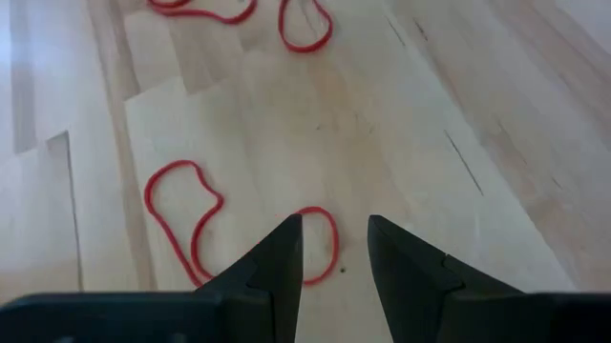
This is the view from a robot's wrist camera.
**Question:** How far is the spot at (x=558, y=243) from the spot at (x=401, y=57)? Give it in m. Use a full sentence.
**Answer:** Taking depth into account, the spot at (x=558, y=243) and the spot at (x=401, y=57) are 0.115 metres apart.

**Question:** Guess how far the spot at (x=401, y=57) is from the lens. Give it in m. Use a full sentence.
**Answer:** In this image, the depth of the spot at (x=401, y=57) is roughly 0.169 metres.

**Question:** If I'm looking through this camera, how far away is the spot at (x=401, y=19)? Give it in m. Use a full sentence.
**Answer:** From the lens, the spot at (x=401, y=19) is about 0.176 metres away.

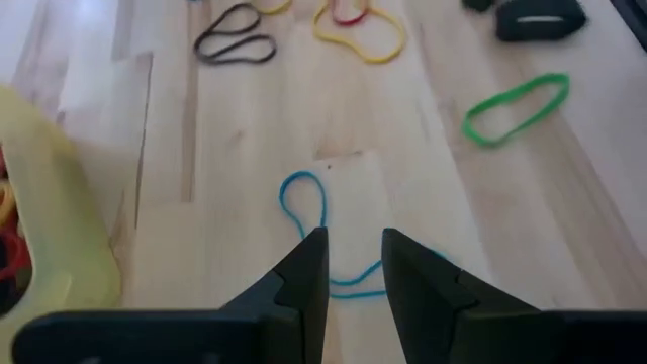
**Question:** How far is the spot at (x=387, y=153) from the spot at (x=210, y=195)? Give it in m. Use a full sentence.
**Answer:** Taking depth into account, the spot at (x=387, y=153) and the spot at (x=210, y=195) are 0.125 metres apart.

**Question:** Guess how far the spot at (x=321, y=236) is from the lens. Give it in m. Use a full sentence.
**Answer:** In this image, the depth of the spot at (x=321, y=236) is roughly 0.099 metres.

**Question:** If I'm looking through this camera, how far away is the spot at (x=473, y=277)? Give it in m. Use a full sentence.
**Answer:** From the lens, the spot at (x=473, y=277) is about 0.071 metres away.

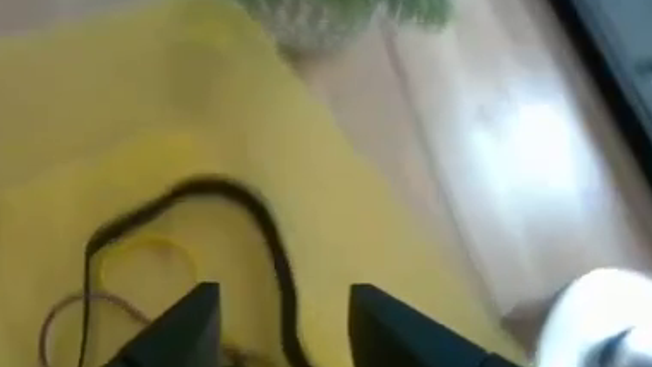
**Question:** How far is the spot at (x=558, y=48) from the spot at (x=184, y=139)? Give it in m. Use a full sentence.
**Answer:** Taking depth into account, the spot at (x=558, y=48) and the spot at (x=184, y=139) are 0.266 metres apart.

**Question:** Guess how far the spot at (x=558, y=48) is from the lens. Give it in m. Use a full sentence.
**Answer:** In this image, the depth of the spot at (x=558, y=48) is roughly 0.391 metres.

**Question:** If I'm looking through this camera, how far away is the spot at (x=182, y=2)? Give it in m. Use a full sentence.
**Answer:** From the lens, the spot at (x=182, y=2) is about 0.198 metres away.

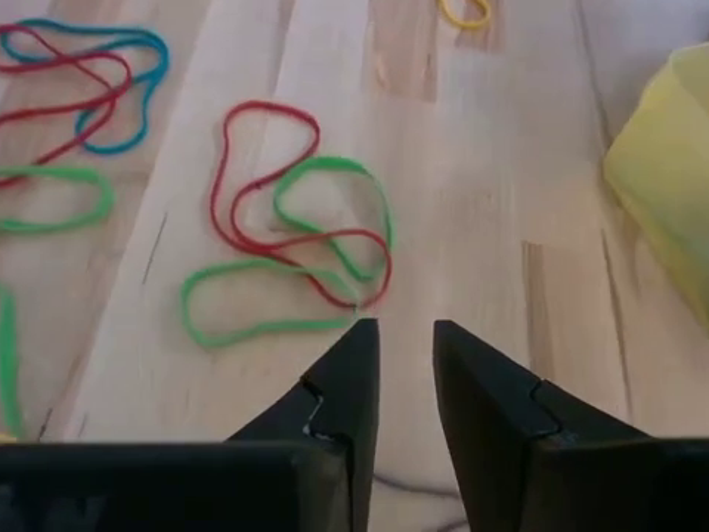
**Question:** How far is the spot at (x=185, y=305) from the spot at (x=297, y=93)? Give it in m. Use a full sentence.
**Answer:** Taking depth into account, the spot at (x=185, y=305) and the spot at (x=297, y=93) are 0.126 metres apart.

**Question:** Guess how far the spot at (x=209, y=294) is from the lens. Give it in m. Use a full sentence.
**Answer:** In this image, the depth of the spot at (x=209, y=294) is roughly 0.201 metres.

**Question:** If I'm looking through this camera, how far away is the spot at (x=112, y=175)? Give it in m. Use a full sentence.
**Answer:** From the lens, the spot at (x=112, y=175) is about 0.219 metres away.

